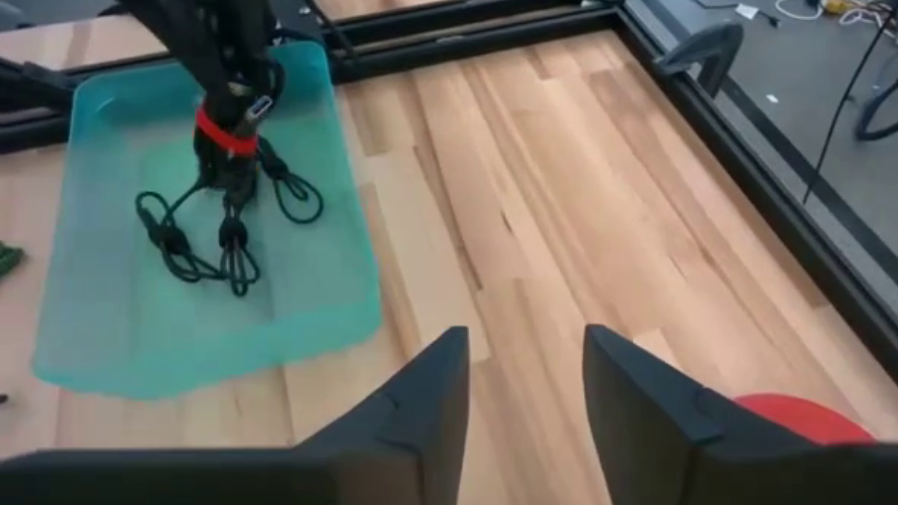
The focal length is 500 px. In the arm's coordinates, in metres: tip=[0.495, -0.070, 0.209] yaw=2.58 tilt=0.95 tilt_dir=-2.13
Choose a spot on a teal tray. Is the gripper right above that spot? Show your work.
Teal tray: at (146, 335)
Spot straight below the gripper: (497, 498)
Offset right in the image ≈ -0.240 m
Offset up in the image ≈ 0.098 m
Image right, in the arm's axes = (cos(yaw), sin(yaw)) = (cos(2.58), sin(2.58)) = (-0.846, 0.533)
Image up, in the arm's axes = (-sin(yaw), cos(yaw)) = (-0.533, -0.846)
Move = offset right × image right + offset up × image up = -0.240 × (-0.846, 0.533) + 0.098 × (-0.533, -0.846) = (0.151, -0.211) m
Goal = tip + move = (0.495, -0.070) + (0.151, -0.211) = (0.646, -0.281) m
Length of the move = √(0.151² + (-0.211)²) = 0.259 m
Lined up (within 0.02 m)? 0.259 ≥ 0.02, so no
